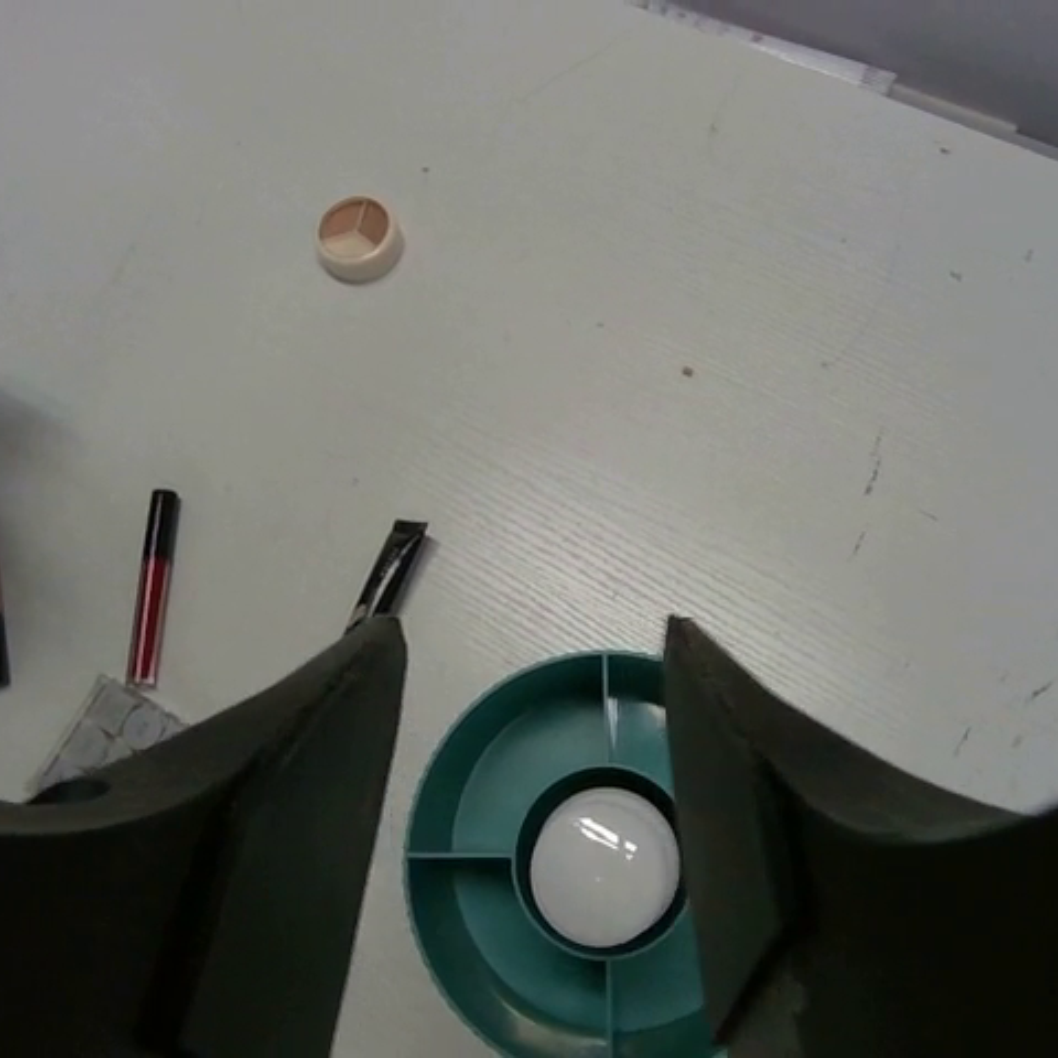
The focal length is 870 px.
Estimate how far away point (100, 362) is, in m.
0.50
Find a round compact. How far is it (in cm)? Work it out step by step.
Pixel: (360, 236)
Edges: (316, 239), (402, 239)
Span in the image = 402 − 316 = 86 px
Real span ≈ 5.0 cm
Distance = focal length × real span / span in the image = 870 × 5.0 / 86 = 50.6 cm
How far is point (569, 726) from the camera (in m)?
0.35
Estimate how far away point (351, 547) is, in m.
0.45
